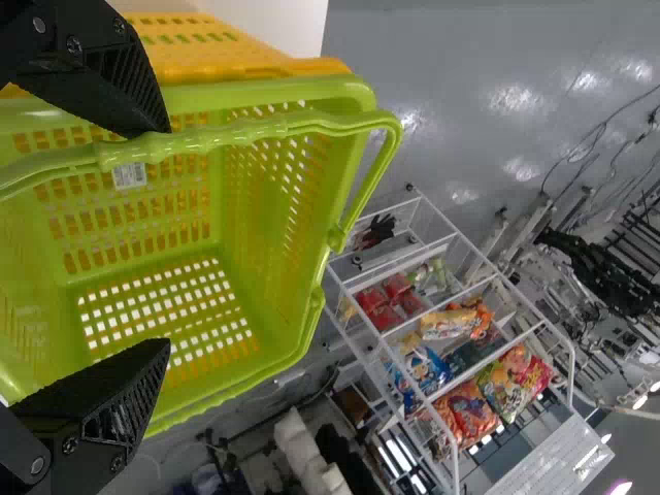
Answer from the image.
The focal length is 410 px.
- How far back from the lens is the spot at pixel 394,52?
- Its depth is about 58.3 in.
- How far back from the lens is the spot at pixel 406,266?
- Its depth is about 75.1 in.
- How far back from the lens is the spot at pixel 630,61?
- Its depth is about 102.3 in.
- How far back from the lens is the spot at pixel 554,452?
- Its depth is about 62.7 in.
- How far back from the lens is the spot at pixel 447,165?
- Its depth is about 89.7 in.
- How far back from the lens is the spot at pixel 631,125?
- Its depth is about 137.1 in.
